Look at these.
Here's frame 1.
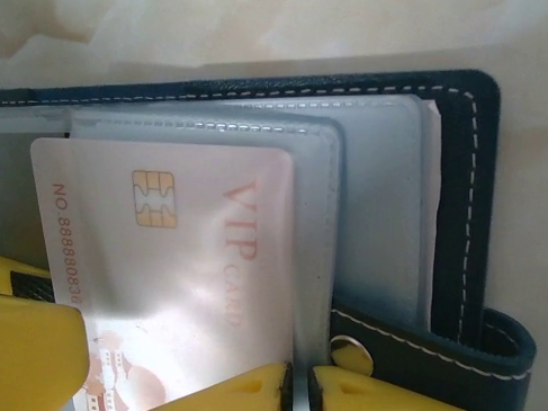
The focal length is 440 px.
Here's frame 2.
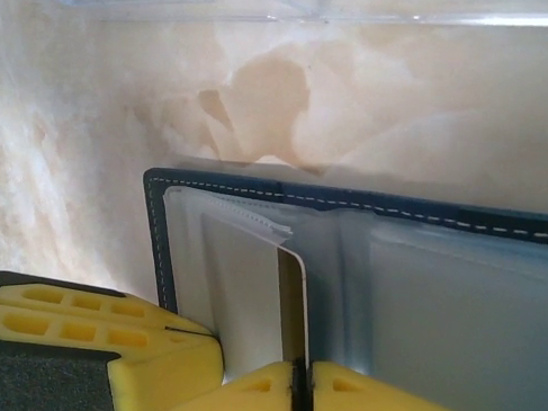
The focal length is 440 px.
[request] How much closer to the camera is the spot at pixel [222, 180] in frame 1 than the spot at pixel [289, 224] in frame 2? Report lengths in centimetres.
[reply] 2.7 centimeters
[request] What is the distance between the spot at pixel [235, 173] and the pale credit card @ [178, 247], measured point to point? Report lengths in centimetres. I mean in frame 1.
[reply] 2.0 centimeters
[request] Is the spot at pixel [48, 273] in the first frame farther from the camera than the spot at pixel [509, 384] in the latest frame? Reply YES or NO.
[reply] YES
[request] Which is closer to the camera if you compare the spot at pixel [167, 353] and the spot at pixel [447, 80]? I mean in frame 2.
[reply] The spot at pixel [447, 80]
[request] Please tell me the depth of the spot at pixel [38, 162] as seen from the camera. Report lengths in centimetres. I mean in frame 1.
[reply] 9.6 centimeters
